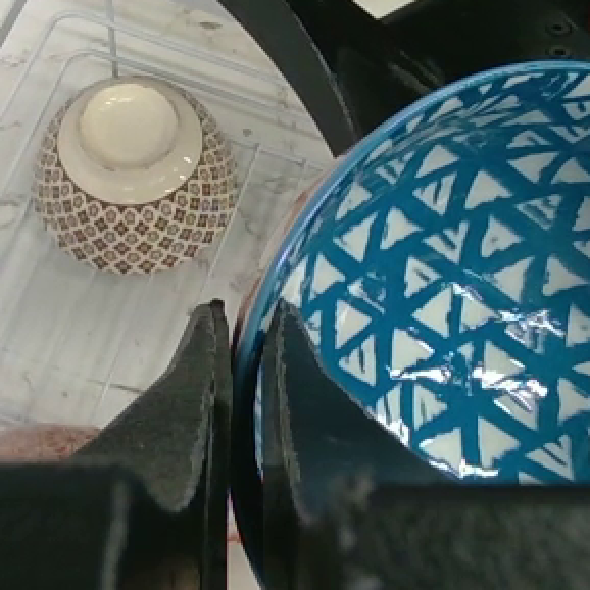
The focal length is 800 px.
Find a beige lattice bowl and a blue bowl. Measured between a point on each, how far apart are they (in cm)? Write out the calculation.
Beige lattice bowl: at (133, 192), depth ~ 40.3 cm
Blue bowl: at (501, 274), depth ~ 18.4 cm
Offset across the image ~ 12.2 cm
Depth offset = 40.3 - 18.4 = 21.9 cm
Total distance = sqrt(offset across the image**2 + depth offset**2) = sqrt(12.2**2 + 21.9**2) = 25.1 cm
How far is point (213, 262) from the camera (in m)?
0.46
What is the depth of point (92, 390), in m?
0.44
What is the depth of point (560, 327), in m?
0.18
